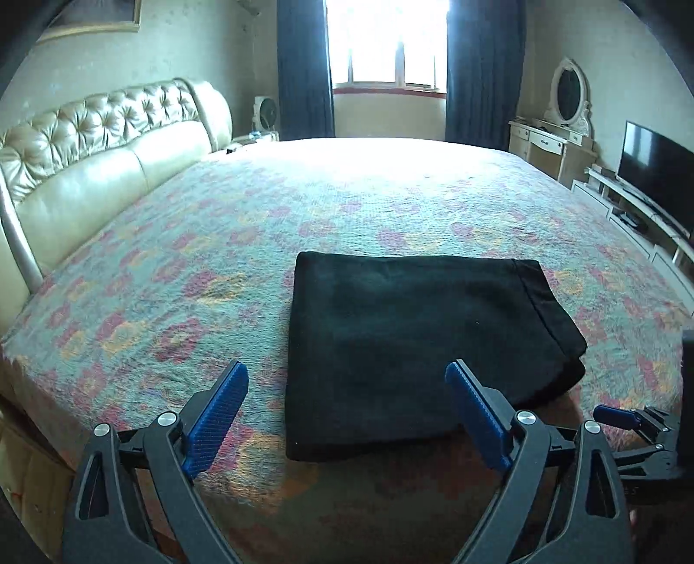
- pixel (x=378, y=507) z distance from camera: 5.9 inches
- bed position in the image: (x=174, y=269)
- pixel (x=133, y=332) distance from viewpoint: 11.3 inches
